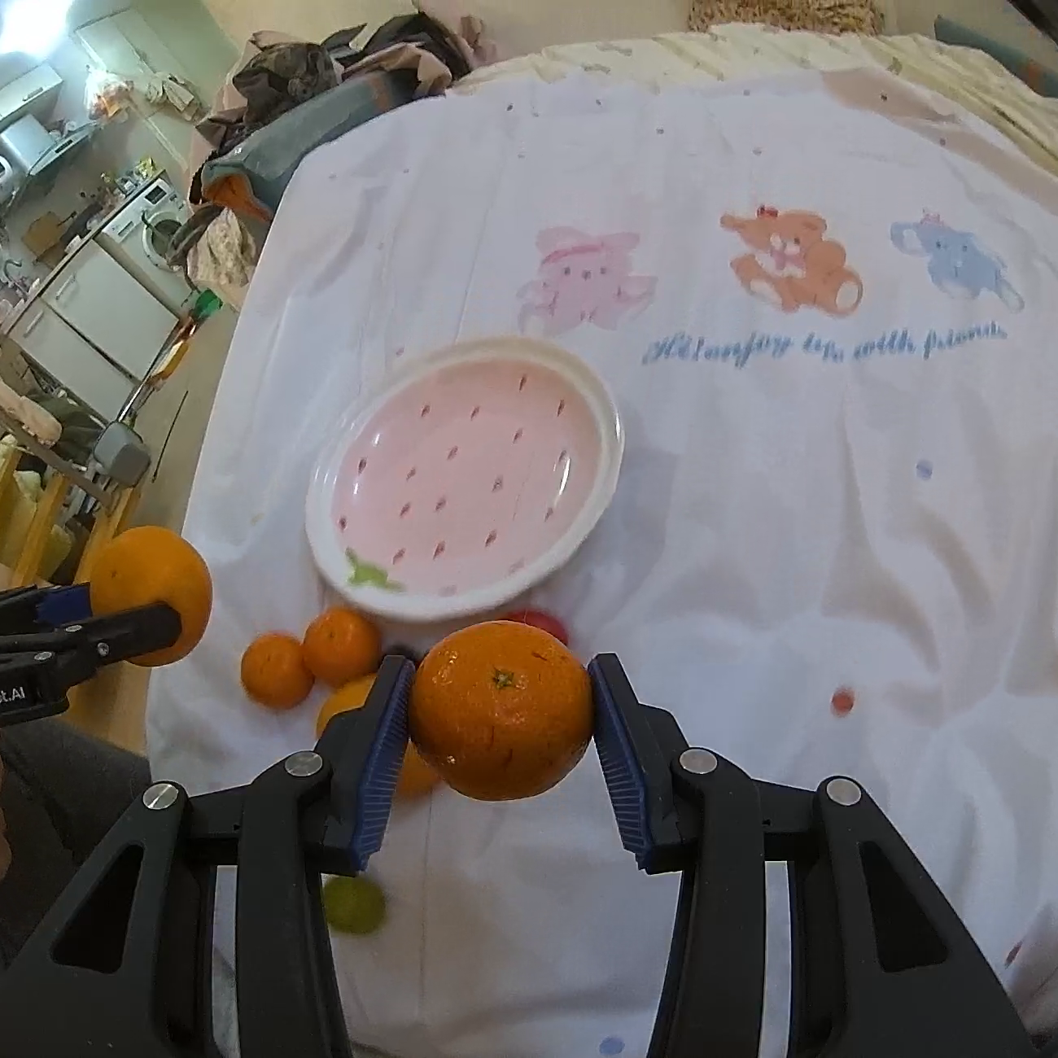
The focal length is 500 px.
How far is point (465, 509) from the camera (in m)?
0.297
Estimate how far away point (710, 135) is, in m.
0.387
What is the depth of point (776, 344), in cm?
25.9
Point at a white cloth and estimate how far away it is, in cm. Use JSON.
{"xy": [907, 497], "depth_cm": 19.0}
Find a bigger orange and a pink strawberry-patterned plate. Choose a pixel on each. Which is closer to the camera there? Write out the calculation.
Bigger orange: at (500, 718), depth ≈ 9.9 cm
Pink strawberry-patterned plate: at (464, 483), depth ≈ 30.6 cm
Compare the depths: 9.9 < 30.6
Closer to the camera: bigger orange
